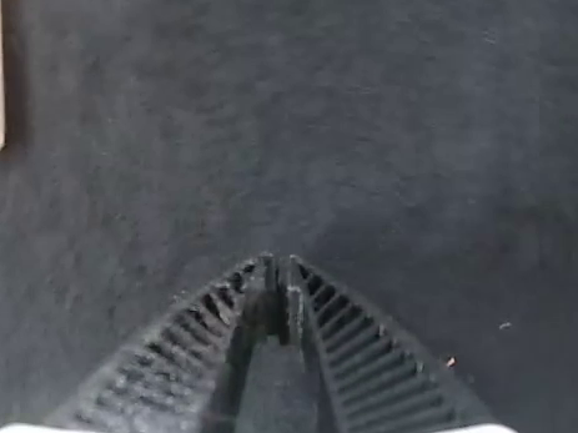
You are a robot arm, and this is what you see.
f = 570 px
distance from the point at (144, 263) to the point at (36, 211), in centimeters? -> 3.1
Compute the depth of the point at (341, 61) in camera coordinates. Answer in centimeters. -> 14.0
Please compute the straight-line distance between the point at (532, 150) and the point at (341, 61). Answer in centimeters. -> 5.2
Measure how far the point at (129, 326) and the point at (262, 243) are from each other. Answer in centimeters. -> 3.9
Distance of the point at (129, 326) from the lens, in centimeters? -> 14.4
